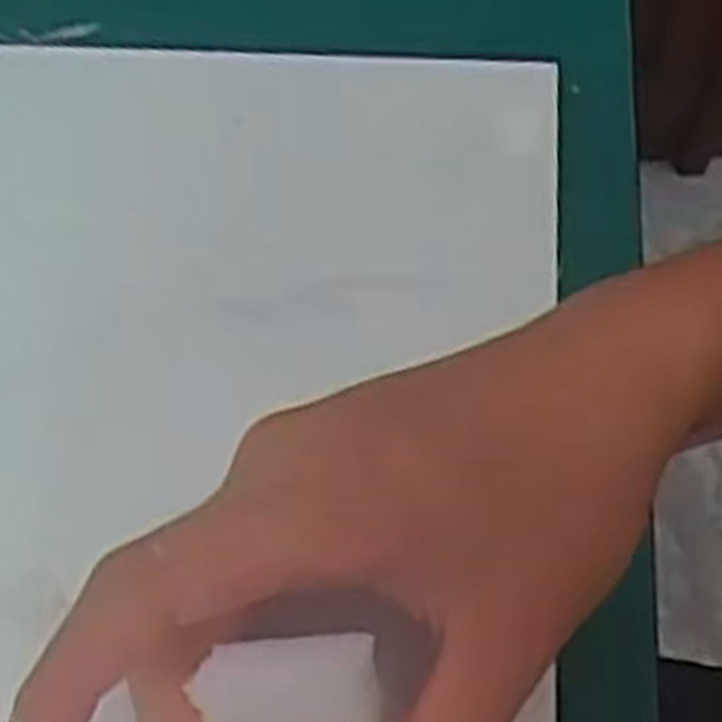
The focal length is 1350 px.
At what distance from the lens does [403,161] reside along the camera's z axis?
0.373 metres

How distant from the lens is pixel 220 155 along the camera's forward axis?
37.6 cm

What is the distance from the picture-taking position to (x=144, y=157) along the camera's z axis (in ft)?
1.240

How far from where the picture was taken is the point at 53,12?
42.6 cm

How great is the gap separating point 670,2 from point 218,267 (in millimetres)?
866

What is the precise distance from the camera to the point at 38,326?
352 mm

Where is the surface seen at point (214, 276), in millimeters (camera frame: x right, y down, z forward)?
(-39, -22, 356)

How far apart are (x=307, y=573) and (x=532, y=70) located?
197 mm

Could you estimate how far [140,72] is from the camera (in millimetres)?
394

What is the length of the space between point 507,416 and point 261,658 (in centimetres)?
7.6

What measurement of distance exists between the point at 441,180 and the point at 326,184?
0.103 feet

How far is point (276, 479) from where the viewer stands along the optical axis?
0.255 m

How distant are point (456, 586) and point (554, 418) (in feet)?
0.131

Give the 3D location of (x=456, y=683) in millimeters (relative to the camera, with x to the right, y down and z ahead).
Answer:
(19, 64, 265)

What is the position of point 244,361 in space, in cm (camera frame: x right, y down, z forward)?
(-3.0, 0.0, 35.1)

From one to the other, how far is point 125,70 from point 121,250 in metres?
0.063

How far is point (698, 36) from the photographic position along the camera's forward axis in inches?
46.47

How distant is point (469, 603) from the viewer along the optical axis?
0.262 m
